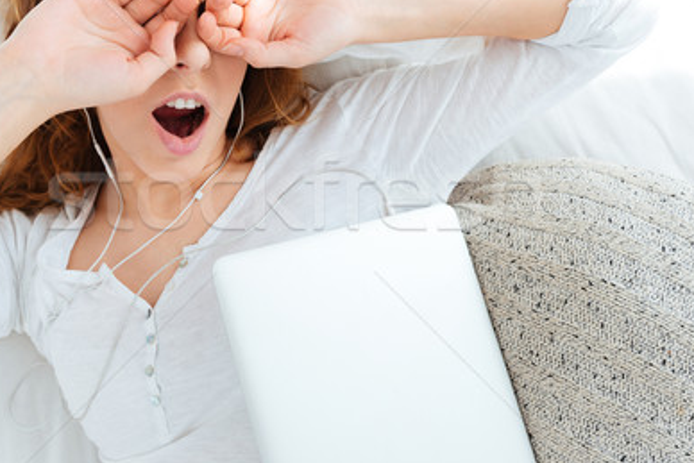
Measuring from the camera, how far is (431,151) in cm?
86

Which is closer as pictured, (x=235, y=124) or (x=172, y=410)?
(x=172, y=410)

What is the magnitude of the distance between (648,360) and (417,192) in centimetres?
32

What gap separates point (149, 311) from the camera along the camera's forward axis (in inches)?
31.1

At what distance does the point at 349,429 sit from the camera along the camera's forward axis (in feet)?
2.10

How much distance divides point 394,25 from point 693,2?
509 millimetres

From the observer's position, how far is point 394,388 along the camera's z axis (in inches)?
25.8

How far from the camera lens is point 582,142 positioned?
969 mm

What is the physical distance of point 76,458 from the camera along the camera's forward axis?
940mm

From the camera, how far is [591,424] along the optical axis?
71cm

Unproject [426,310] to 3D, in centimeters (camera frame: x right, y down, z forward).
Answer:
(8, 8, 69)

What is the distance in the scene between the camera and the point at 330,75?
3.27 ft

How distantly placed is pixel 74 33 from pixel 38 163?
35 centimetres

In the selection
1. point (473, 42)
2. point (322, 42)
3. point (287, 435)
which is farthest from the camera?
point (473, 42)

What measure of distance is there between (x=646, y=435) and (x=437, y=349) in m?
0.21

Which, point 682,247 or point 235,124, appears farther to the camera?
point 235,124

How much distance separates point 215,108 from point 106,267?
0.23 metres

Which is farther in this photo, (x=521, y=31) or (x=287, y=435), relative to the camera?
(x=521, y=31)

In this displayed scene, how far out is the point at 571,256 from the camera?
2.37 ft

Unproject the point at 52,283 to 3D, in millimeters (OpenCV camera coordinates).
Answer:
(-350, 62, 817)

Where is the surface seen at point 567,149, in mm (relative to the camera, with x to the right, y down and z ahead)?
(297, -112, 970)

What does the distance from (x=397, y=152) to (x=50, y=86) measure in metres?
0.41

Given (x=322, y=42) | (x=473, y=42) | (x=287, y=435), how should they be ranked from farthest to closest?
(x=473, y=42) → (x=322, y=42) → (x=287, y=435)
